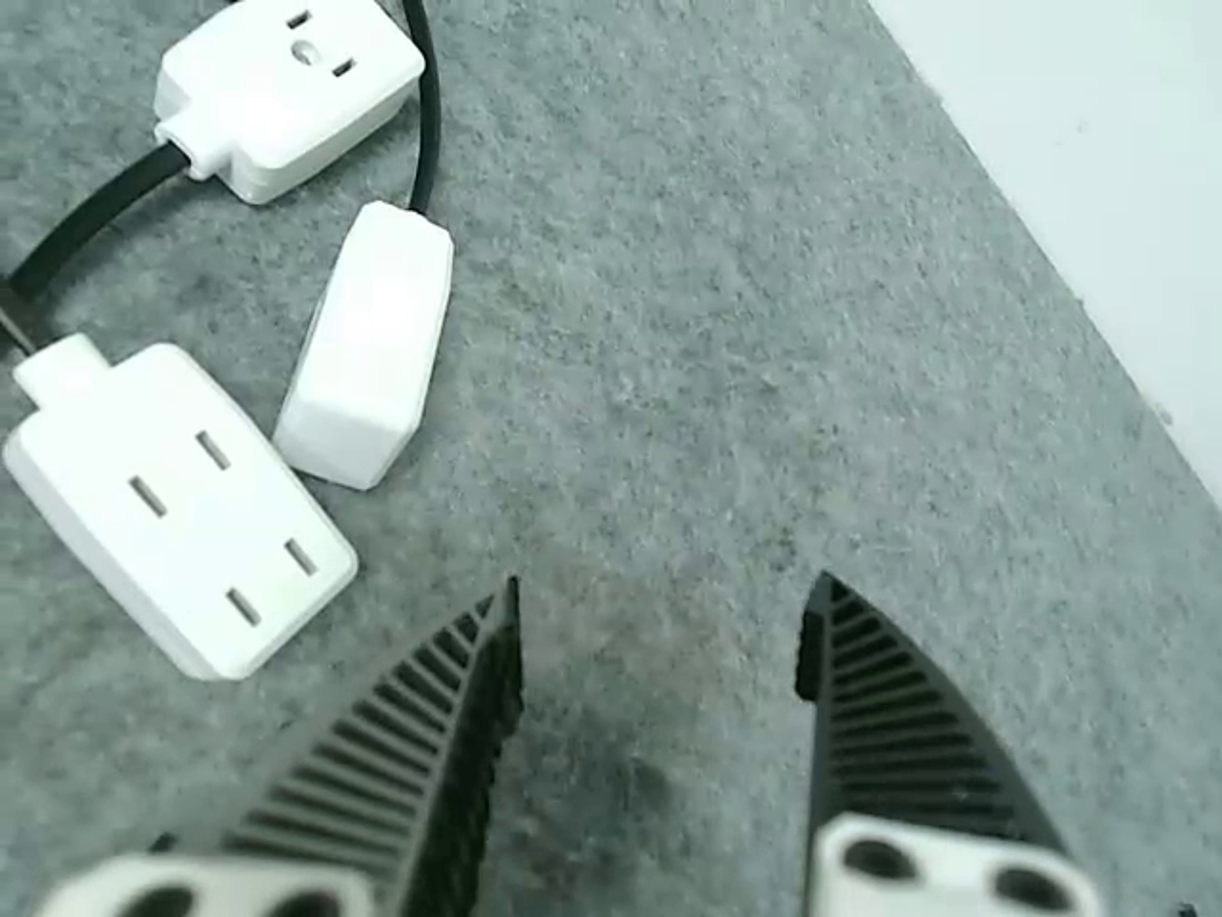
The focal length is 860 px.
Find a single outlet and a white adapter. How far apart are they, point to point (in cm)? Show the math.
Single outlet: pixel (285, 86), depth ≈ 17.0 cm
White adapter: pixel (367, 342), depth ≈ 15.1 cm
Offset across the image ≈ 5.7 cm
Depth offset = 17.0 - 15.1 = 1.9 cm
Distance = sqrt(offset across the image^2 + depth offset^2) = sqrt(5.7^2 + 1.9^2) = 6.0 cm
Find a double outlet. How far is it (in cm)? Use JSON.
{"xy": [180, 509], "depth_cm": 13.2}
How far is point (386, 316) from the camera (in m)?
0.155
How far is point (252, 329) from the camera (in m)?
0.171
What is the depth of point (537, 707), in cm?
18.3
